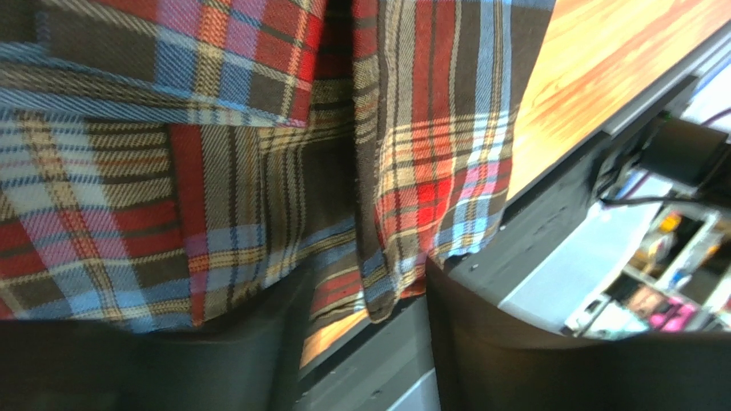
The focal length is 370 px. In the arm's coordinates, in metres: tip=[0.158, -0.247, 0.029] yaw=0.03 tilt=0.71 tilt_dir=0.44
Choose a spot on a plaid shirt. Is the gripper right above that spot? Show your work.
Plaid shirt: at (244, 136)
Where the gripper would land: (368, 256)
Error right in the image ≈ -0.035 m
Error up in the image ≈ 0.057 m
Image right, in the arm's axes = (cos(yaw), sin(yaw)) = (cos(0.03), sin(0.03)) = (1.000, 0.030)
Image up, in the arm's axes = (-sin(yaw), cos(yaw)) = (-0.030, 1.000)
Move = error right * image right + error up * image up = -0.035 * (1.000, 0.030) + 0.057 * (-0.030, 1.000) = (-0.037, 0.056) m
New position = tip + move = (0.158, -0.247) + (-0.037, 0.056) = (0.121, -0.191) m
Length of the move = sqrt((-0.037)^2 + 0.056^2) = 0.067 m
Lined up (within 0.02 m)? 0.067 >= 0.02, so no
